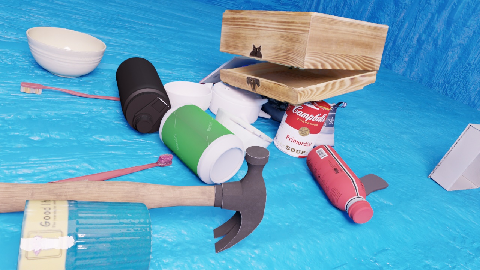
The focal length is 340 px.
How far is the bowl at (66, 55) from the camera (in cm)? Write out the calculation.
Opposite edges: (26, 33), (106, 48)
True size across the line of sight ≈ 17.4 cm
Size in the image = √((106 - 26)² + (48 - 33)²) = 81 px
Distance from the camera = focal length × true size / size in the image = 340 × 17.4 / 81 = 73.0 cm
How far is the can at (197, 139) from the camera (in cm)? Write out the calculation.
Opposite edges: (168, 110), (235, 174)
True size across the line of sight ≈ 15.1 cm
Size in the image = √((235 - 168)² + (174 - 110)²) = 93 px
Distance from the camera = focal length × true size / size in the image = 340 × 15.1 / 93 = 55.2 cm
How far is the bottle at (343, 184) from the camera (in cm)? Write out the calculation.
Opposite edges: (311, 150), (369, 219)
True size across the line of sight ≈ 16.2 cm
Size in the image = √((369 - 311)² + (219 - 150)²) = 90 px
Distance from the camera = focal length × true size / size in the image = 340 × 16.2 / 90 = 61.2 cm
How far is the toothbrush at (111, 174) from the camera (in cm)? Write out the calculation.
Opposite edges: (51, 182), (171, 154)
True size across the line of sight ≈ 17.5 cm
Size in the image = √((171 - 51)² + (182 - 154)²) = 123 px
Distance from the camera = focal length × true size / size in the image = 340 × 17.5 / 123 = 48.4 cm
